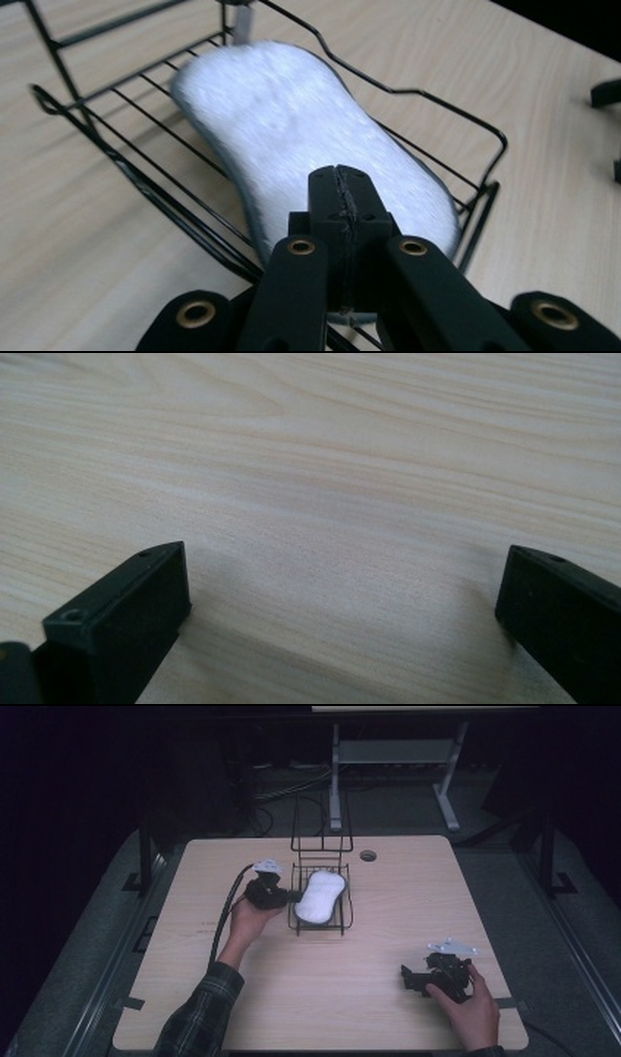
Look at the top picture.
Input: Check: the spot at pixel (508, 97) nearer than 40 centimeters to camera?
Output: Yes
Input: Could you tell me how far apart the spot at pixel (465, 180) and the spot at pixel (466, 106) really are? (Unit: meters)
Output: About 0.08 meters
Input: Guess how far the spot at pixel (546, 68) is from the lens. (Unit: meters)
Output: About 0.35 meters
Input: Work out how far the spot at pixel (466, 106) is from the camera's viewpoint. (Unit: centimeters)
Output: About 28 centimeters
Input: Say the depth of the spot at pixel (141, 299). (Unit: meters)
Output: About 0.15 meters
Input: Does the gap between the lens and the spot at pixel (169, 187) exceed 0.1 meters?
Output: Yes
